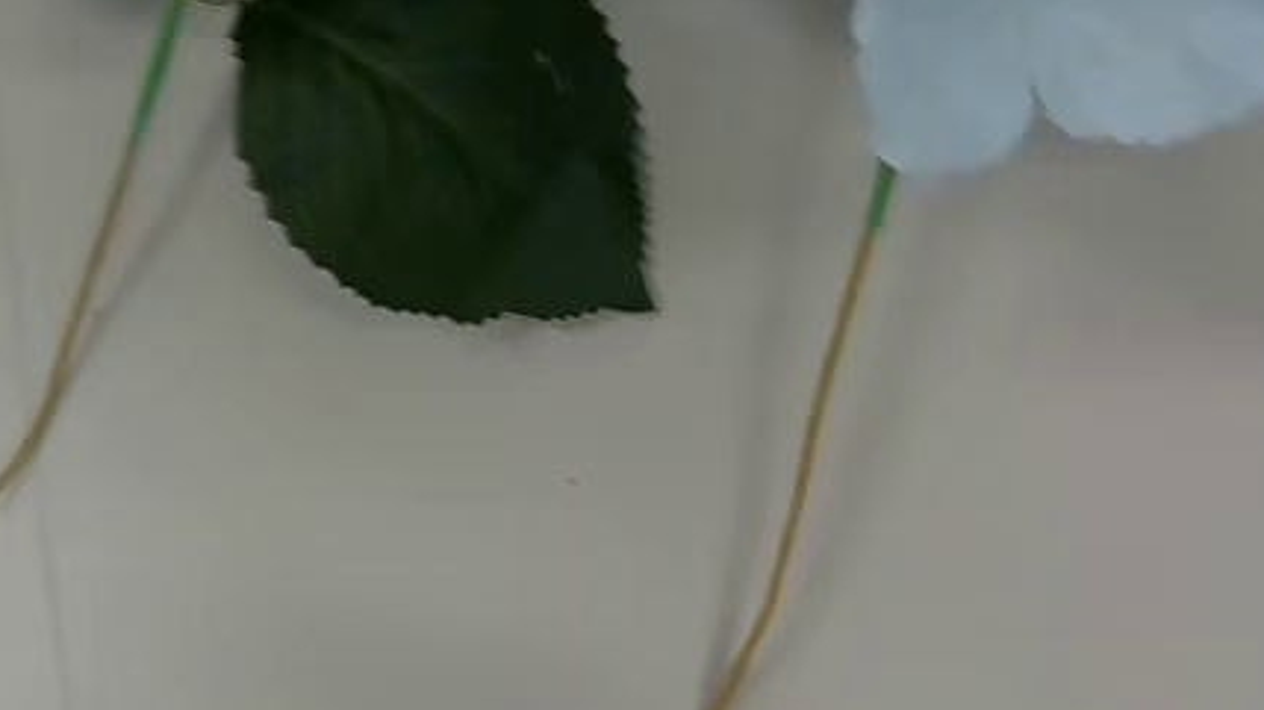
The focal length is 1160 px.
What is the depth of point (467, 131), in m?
0.259
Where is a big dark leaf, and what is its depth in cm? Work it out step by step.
Position in the image: (461, 119)
Endpoints: (239, 134), (636, 109)
Size in the image = √((636 - 239)² + (134 - 109)²) = 398 px
Real size ≈ 8.8 cm
Distance = focal length × real size / size in the image = 1160 × 8.8 / 398 = 25.6 cm
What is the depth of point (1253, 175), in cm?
23.2
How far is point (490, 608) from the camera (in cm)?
33.3
